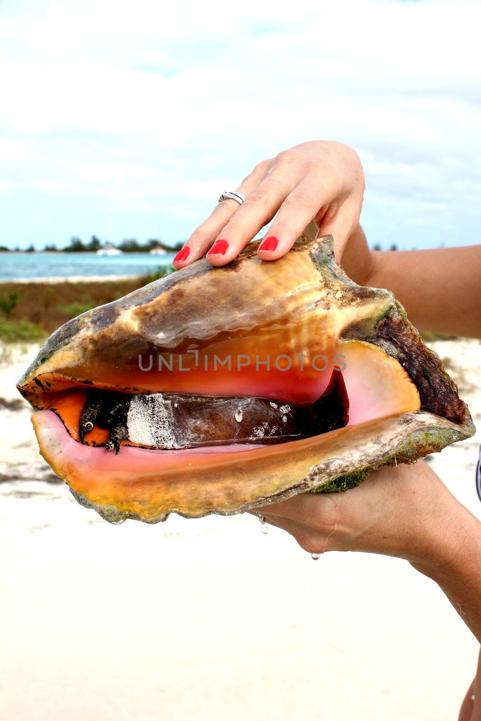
How far back from the lens is the large seashell? Use a full sentence.
=> The camera depth at the large seashell is 0.503 m.
Need depth of pixel (332, 286) from the camera. Use a full sentence.
=> In camera coordinates, pixel (332, 286) has a depth of 0.477 m.
What's the range from the camera to pixel (136, 447)? Use a full sentence.
=> The range from the camera to pixel (136, 447) is 0.489 m.
Give the depth of pixel (287, 175) relative to the camera. Use a full sentence.
=> The camera depth at pixel (287, 175) is 0.503 m.
What is the distance between the camera and pixel (400, 498)? Use a full sentence.
=> From the lens, pixel (400, 498) is about 0.492 m away.
Q: distance between the large seashell seen at (267, 366) and pixel (136, 447)? Use a full sentence.
=> The estimated distance from pixel (136, 447) to the large seashell seen at (267, 366) is 0.085 m.
